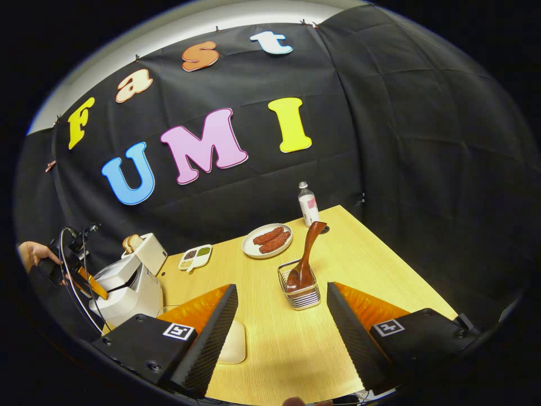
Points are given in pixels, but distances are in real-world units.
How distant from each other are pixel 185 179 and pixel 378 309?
851 millimetres

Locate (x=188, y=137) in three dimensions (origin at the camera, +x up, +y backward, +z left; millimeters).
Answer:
(334, -709, 373)

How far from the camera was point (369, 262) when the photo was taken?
405 mm

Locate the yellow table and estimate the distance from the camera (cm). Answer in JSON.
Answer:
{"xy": [369, 270], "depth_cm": 37.9}

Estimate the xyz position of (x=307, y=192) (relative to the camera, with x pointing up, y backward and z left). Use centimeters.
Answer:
(4.5, -63.3, -13.1)

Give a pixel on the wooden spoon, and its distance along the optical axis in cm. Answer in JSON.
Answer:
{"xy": [307, 256], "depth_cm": 36.9}

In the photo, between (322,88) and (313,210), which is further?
(322,88)

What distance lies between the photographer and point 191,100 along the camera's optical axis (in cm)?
65.3

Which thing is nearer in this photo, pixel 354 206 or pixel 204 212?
pixel 204 212

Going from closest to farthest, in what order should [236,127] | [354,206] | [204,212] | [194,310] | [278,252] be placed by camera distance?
[194,310], [278,252], [236,127], [204,212], [354,206]

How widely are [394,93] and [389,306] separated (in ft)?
2.93

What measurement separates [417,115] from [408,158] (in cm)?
22.9

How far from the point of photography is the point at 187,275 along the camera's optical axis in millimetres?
599

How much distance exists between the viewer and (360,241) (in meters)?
0.50

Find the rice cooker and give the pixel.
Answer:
[129,285]

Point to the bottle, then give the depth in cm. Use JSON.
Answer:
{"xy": [307, 204], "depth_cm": 63.2}

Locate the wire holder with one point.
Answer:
(301, 293)

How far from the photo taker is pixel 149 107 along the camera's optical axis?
612mm

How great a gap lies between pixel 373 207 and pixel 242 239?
28.22 inches

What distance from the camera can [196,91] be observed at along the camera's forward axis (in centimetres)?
64.2

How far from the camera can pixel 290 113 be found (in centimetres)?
75.9

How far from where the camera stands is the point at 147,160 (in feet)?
2.29
